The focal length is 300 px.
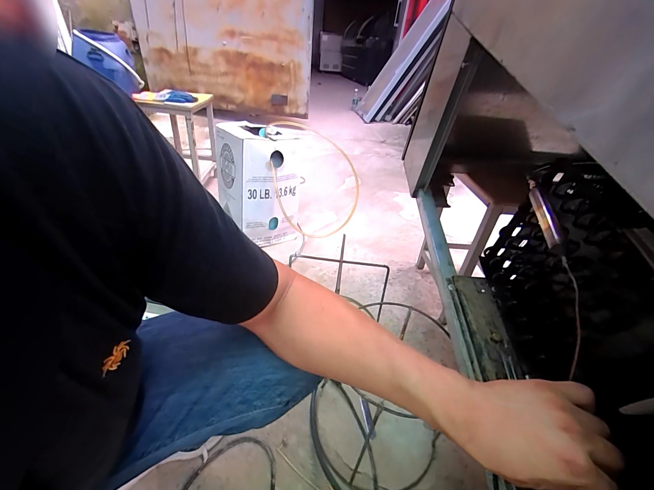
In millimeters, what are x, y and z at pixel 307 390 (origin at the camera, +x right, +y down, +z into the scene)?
(-27, 197, 401)

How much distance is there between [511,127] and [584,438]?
756 millimetres

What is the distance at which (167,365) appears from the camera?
15.17 inches

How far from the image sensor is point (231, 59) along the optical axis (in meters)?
2.156

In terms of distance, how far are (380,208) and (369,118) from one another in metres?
1.482

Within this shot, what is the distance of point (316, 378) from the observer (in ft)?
1.307

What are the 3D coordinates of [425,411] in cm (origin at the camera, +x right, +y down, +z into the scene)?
(9.5, 16.1, 28.6)

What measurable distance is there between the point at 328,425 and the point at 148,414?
41.5 cm

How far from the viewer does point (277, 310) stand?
1.123 ft

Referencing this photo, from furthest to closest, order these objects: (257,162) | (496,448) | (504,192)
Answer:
(257,162)
(504,192)
(496,448)

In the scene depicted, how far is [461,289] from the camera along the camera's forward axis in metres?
0.513

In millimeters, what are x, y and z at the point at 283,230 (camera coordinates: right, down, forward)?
(-174, -56, 1182)

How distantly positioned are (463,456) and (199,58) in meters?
2.482

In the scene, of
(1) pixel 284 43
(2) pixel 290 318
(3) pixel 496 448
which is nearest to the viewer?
(3) pixel 496 448

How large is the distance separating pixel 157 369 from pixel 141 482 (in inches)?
13.46

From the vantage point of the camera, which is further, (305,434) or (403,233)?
(403,233)

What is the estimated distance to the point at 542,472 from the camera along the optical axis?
239 millimetres

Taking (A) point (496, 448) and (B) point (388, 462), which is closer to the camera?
(A) point (496, 448)

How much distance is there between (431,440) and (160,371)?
56.3cm

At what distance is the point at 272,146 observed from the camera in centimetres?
99.1

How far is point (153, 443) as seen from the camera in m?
0.365

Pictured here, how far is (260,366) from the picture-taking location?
0.376m

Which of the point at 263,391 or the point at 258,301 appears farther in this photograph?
the point at 263,391
